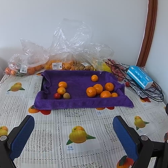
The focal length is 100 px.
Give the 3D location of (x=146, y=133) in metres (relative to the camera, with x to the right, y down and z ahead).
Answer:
(0.231, 0.174, 0.293)

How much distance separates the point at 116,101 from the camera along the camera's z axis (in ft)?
1.267

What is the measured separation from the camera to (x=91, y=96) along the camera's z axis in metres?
0.397

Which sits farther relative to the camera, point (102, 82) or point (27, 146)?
point (102, 82)

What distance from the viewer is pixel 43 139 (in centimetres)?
23.9

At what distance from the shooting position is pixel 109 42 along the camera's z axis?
0.646 meters

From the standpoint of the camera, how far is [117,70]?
58.6 cm

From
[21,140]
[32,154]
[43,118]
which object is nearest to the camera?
[21,140]

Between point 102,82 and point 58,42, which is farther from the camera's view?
point 102,82

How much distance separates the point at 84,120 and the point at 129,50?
25.29 inches

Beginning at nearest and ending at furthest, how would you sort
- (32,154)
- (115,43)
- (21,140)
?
1. (21,140)
2. (32,154)
3. (115,43)

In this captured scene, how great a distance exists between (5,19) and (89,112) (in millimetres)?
685

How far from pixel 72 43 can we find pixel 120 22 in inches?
15.73

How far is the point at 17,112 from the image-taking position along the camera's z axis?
0.292 m

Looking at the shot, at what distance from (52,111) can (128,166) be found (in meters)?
0.304

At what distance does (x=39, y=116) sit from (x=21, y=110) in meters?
0.072

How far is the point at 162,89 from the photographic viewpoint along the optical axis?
57.0 centimetres

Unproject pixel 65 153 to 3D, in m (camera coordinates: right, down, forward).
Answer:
(-0.044, 0.179, 0.217)

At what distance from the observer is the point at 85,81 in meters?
0.501

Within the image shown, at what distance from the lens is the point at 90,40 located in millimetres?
442

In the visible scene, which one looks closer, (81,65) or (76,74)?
(76,74)

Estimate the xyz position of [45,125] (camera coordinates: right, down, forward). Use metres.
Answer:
(-0.115, 0.127, 0.277)

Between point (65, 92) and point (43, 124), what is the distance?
0.475ft
